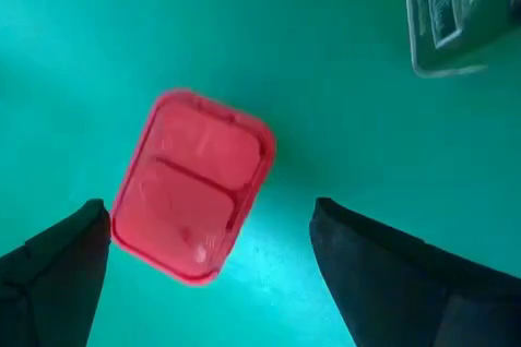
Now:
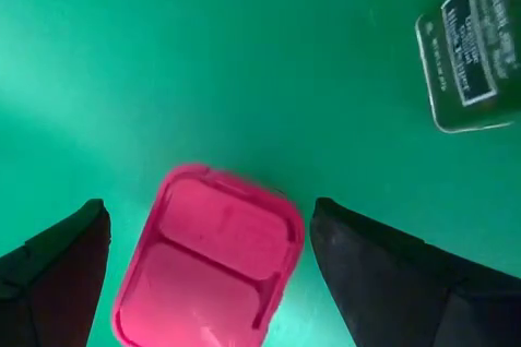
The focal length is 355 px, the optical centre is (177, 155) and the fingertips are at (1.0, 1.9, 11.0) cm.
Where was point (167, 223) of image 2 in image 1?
[157, 140]
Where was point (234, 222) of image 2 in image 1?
[212, 139]
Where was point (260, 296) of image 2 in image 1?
[234, 203]
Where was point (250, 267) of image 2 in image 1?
[226, 179]
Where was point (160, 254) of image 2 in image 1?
[150, 167]
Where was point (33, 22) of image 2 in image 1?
out of view
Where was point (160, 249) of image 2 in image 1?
[150, 163]
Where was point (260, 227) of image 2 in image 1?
[235, 144]
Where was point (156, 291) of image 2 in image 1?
[146, 200]
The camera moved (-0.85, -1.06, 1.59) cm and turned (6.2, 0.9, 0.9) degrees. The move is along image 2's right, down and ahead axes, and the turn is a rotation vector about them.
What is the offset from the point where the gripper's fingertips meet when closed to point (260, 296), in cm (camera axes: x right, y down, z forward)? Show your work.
Match in image 1: (234, 203)
Lens distortion: small
Corrected for the turn = (234, 203) rotated by (-6.2, -0.9, -0.9) degrees = (230, 242)
Disparity in y = 242 − 296 = -54 px
Pixels from centre = 242 − 155 = 87 px
Depth = (focal length × move down − pixels from centre × move ahead) / disparity = (355 × (-1.06) − 87 × 1.59) / (-54) = (-376.3 − 138.33) / (-54) = -514.63 / (-54) = 9.5 cm
Right of the camera = (x − centre x) × depth / focal length = (260 − 177) × 9.5 / 355 = 2.2 cm
Down from the camera = (y − centre y) × depth / focal length = (296 − 155) × 9.5 / 355 = 3.8 cm
From the fingertips = (right, down, depth) − fingertips = (2.2, 3.8, 9.5) − (1.0, 1.9, 11.0) = (1.2, 1.9, -1.5) cm
Between the fingers? maybe
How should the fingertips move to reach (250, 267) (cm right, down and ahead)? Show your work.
Match in image 1: (226, 179)
Lens distortion: small
Corrected for the turn = (226, 179) rotated by (-6.2, -0.9, -0.9) degrees = (222, 217)
Disparity in y = 217 − 267 = -50 px
Pixels from centre = 217 − 155 = 62 px
Depth = (focal length × move down − pixels from centre × move ahead) / disparity = (355 × (-1.06) − 62 × 1.59) / (-50) = (-376.3 − 98.58) / (-50) = -474.88 / (-50) = 9.5 cm
Right of the camera = (x − centre x) × depth / focal length = (250 − 177) × 9.5 / 355 = 2.0 cm
Down from the camera = (y − centre y) × depth / focal length = (267 − 155) × 9.5 / 355 = 3.0 cm
From the fingertips = (right, down, depth) − fingertips = (2.0, 3.0, 9.5) − (1.0, 1.9, 11.0) = (1.0, 1.1, -1.5) cm
Between the fingers? yes
